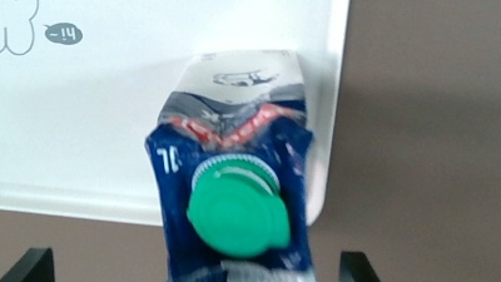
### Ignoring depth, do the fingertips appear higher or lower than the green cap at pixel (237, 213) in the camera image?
lower

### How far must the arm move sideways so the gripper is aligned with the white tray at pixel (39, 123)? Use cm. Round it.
left: 14 cm

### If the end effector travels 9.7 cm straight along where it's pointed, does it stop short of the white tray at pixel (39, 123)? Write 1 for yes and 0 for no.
1

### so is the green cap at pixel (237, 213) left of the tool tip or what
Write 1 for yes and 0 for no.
0

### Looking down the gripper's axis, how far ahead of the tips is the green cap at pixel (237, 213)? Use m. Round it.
0.01 m

